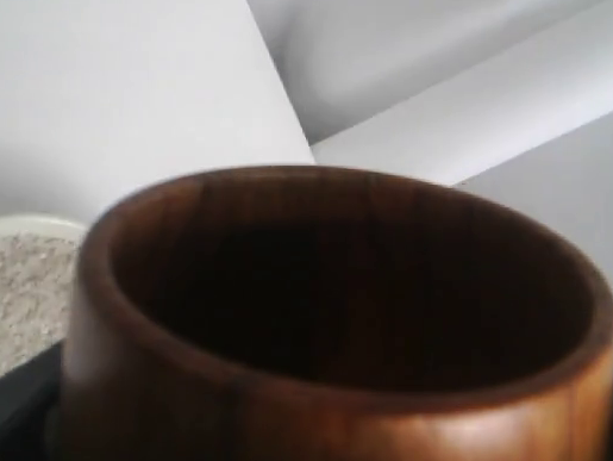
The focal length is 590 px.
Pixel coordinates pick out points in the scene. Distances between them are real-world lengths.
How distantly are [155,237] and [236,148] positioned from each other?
357mm

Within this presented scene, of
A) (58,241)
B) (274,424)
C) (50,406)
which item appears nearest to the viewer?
(274,424)

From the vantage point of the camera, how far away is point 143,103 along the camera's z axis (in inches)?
16.08

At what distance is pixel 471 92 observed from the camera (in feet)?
1.318

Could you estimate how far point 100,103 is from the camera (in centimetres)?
38.7

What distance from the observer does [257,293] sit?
114 millimetres

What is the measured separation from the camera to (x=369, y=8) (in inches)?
17.77

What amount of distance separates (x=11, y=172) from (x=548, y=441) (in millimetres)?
338

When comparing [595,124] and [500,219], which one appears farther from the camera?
[595,124]

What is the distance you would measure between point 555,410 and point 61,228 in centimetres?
27.2

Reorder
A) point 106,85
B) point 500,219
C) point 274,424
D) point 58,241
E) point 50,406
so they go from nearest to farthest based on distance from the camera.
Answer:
point 274,424 → point 50,406 → point 500,219 → point 58,241 → point 106,85

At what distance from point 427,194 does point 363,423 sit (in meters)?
0.063

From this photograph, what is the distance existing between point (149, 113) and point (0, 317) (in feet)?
0.621

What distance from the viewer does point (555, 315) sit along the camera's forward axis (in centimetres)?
9.4

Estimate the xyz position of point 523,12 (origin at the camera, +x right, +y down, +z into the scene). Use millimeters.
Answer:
(136, -137, 369)

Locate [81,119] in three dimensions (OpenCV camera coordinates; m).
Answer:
(-0.143, -0.070, 0.374)

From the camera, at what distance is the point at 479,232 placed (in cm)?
10.7

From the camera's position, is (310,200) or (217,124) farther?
(217,124)

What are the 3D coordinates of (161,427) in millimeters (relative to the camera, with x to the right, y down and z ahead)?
(-15, 20, 61)

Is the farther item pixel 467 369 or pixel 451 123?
pixel 451 123

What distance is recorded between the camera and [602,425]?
73 millimetres

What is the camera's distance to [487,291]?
10.6 cm
